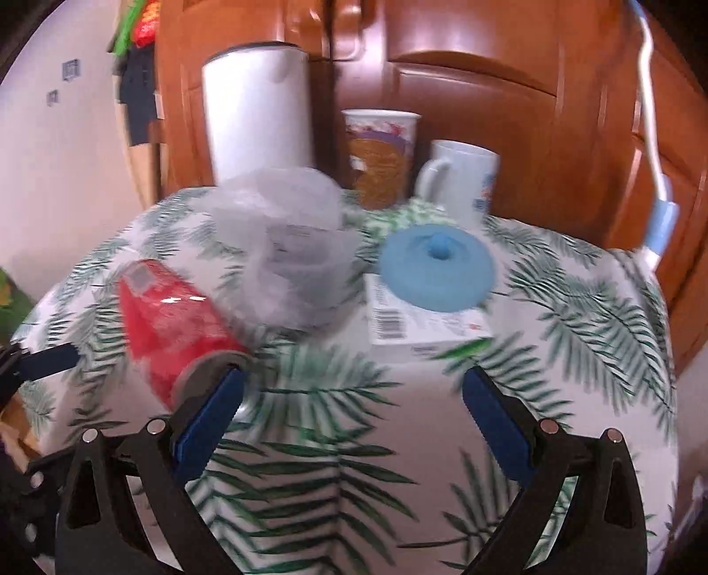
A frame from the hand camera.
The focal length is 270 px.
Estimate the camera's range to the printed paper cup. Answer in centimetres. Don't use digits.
twenty-eight centimetres

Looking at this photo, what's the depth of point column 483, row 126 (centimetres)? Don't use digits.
twenty-eight centimetres

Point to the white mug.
column 460, row 186

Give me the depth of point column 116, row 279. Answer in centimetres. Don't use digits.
twenty-four centimetres

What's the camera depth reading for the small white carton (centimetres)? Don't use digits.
seventeen centimetres

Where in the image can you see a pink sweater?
pink sweater not found

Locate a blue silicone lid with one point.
column 438, row 266

